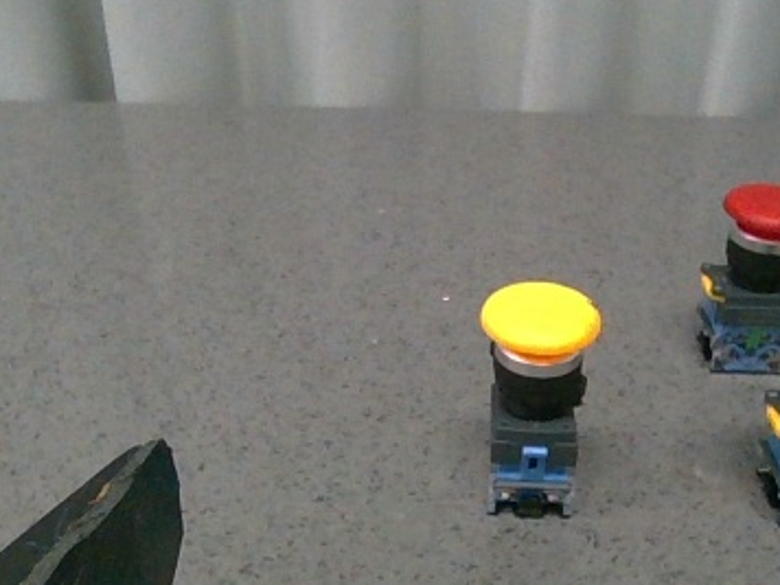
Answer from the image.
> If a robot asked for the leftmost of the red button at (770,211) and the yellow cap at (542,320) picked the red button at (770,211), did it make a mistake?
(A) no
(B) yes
B
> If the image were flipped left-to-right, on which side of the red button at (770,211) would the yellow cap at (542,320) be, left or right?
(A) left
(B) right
B
